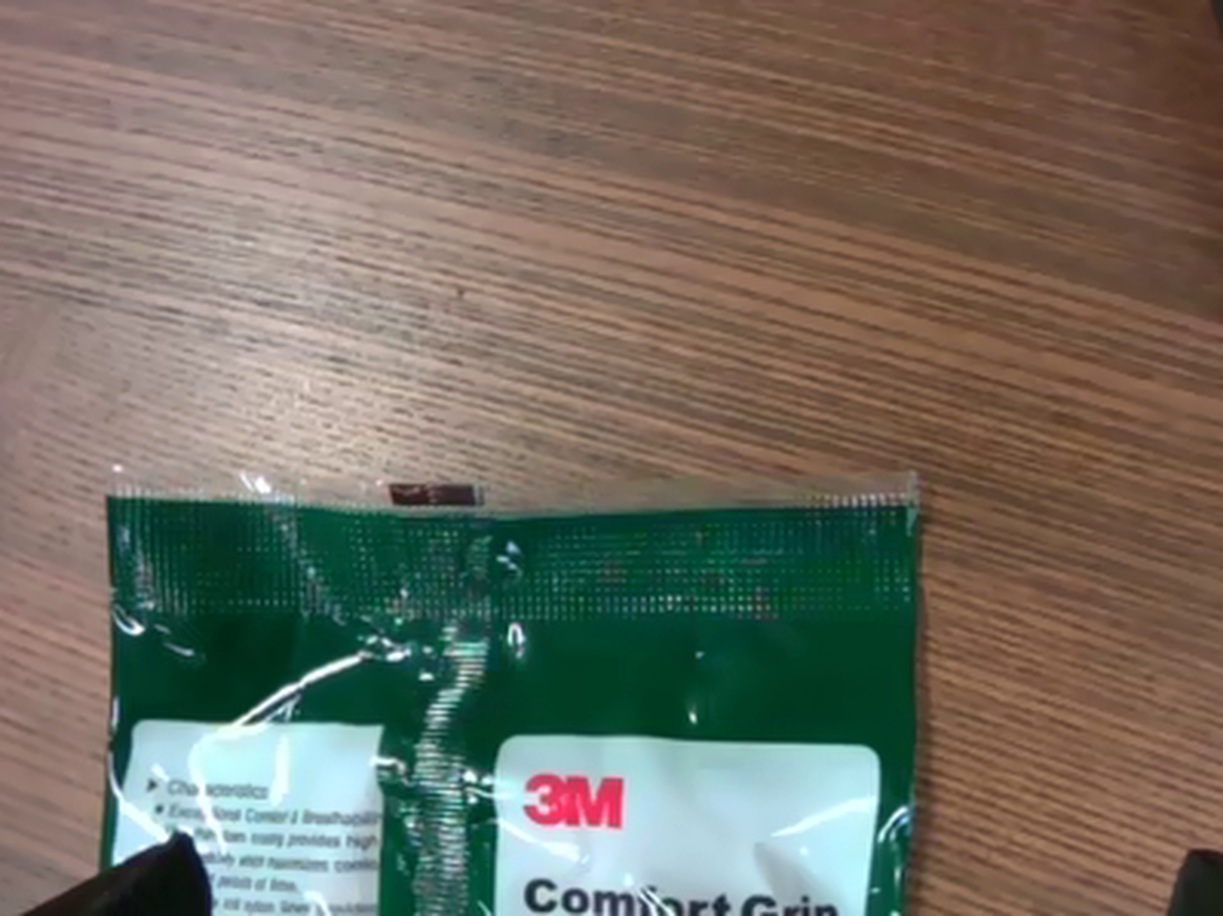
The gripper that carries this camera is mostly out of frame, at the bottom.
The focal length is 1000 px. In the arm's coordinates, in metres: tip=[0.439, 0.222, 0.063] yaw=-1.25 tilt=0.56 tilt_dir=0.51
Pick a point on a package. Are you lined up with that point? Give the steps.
Package: pixel (516, 724)
Going straight down, the gripper lands at: (733, 805)
Error right in the image ≈ -0.035 m
Error up in the image ≈ 0.012 m
Image right, in the arm's axes = (cos(yaw), sin(yaw)) = (cos(-1.25), sin(-1.25)) = (0.315, -0.949)
Image up, in the arm's axes = (-sin(yaw), cos(yaw)) = (0.949, 0.315)
Move = error right · image right + error up · image up = -0.035 · (0.315, -0.949) + 0.012 · (0.949, 0.315) = (0.000, 0.037) m
Target = tip + move = (0.439, 0.222) + (0.000, 0.037) = (0.439, 0.259) m
Distance to move = √(0.000² + 0.037²) = 0.037 m
Lined up (within 0.02 m)? 0.037 ≥ 0.02, so no
